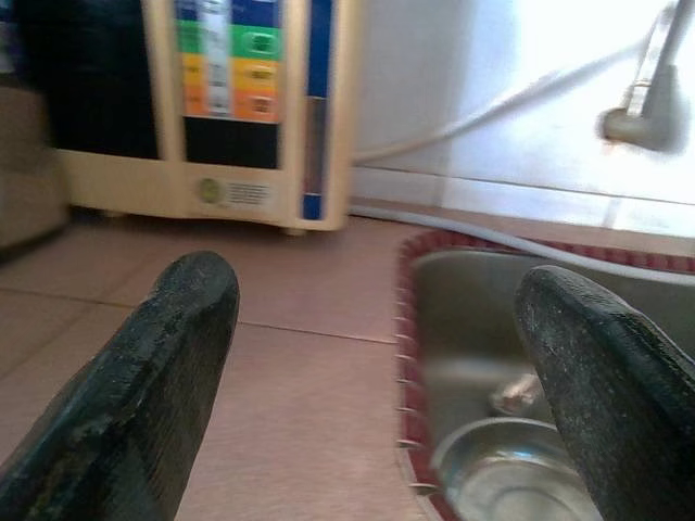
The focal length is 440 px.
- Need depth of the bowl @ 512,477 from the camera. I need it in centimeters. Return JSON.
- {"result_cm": 36.5}
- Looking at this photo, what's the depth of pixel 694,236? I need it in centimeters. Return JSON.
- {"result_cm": 48.3}
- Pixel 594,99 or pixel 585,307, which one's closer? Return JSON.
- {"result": "pixel 585,307"}
